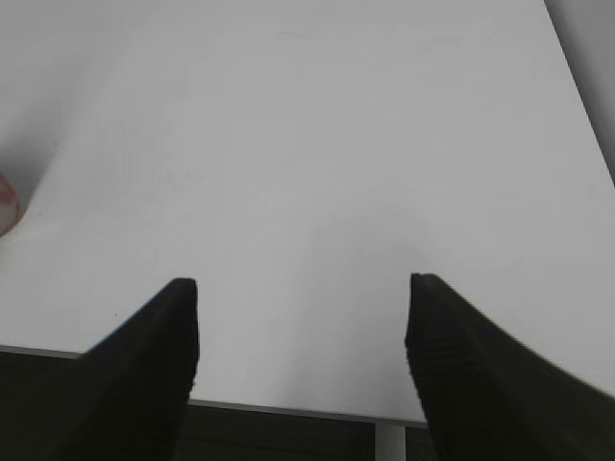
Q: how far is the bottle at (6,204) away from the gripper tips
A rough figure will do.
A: approx. 15 in
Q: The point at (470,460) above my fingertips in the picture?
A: no
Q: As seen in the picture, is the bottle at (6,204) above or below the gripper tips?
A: above
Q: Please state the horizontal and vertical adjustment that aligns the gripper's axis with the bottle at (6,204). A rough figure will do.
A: 10 in left / 3 in down
